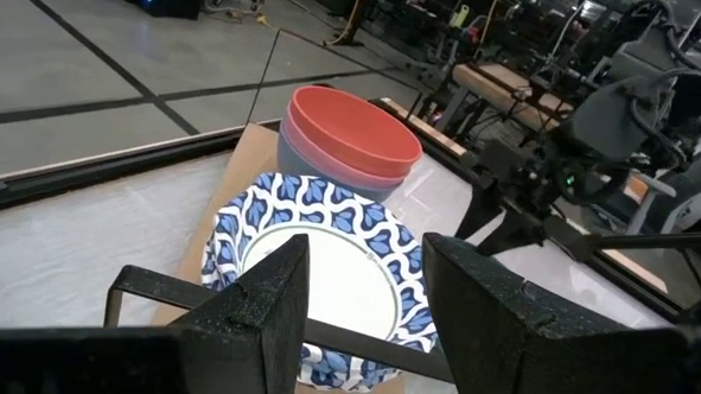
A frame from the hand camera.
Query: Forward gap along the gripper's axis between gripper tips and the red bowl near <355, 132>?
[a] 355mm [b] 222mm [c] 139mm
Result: [a]
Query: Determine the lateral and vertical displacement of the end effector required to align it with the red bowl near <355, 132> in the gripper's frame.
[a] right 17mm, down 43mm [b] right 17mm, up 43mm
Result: [a]
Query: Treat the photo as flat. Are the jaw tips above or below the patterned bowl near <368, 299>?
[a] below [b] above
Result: [b]
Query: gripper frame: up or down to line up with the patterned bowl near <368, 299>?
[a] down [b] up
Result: [a]
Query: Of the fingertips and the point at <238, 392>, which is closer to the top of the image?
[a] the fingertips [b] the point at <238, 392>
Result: [a]
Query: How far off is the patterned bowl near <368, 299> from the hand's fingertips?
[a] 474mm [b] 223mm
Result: [b]
